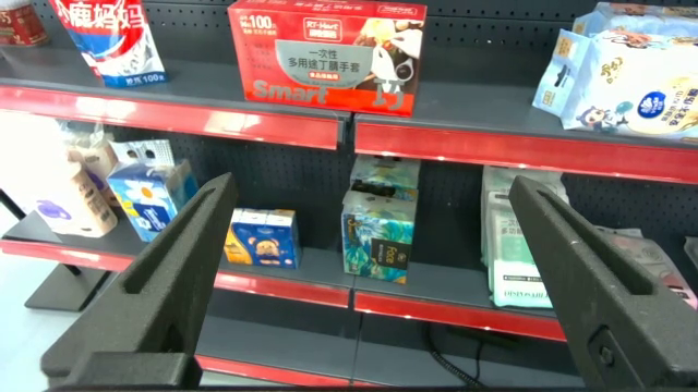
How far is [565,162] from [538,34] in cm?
30.6

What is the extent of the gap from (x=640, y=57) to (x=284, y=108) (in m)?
0.415

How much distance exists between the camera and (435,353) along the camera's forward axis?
0.988 m

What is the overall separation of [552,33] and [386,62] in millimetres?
375

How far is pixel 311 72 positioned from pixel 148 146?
0.421 meters

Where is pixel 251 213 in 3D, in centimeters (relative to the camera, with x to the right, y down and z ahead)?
(-19.5, 2.5, 69.6)

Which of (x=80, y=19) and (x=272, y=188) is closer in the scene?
(x=80, y=19)

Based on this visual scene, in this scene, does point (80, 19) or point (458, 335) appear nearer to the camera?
point (80, 19)

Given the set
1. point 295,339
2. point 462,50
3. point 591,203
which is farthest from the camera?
point 295,339

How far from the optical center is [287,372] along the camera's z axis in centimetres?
95.3

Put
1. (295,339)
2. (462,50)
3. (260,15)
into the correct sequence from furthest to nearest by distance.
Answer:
(295,339) > (462,50) > (260,15)

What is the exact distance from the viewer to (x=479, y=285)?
2.458 feet

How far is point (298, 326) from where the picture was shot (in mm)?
1038

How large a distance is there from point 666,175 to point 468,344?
0.721 m

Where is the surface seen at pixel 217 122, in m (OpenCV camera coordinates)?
(-0.186, -0.109, 0.496)

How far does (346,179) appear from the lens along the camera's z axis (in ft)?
2.963

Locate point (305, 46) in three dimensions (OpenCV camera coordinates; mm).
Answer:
(-57, -191, 441)

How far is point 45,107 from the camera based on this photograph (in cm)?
53.7

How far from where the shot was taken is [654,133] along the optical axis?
0.428 m

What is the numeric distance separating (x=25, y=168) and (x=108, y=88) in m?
0.378

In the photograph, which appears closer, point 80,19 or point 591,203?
point 80,19

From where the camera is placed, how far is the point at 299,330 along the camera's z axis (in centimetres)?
103.1

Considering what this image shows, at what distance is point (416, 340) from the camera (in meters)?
1.017
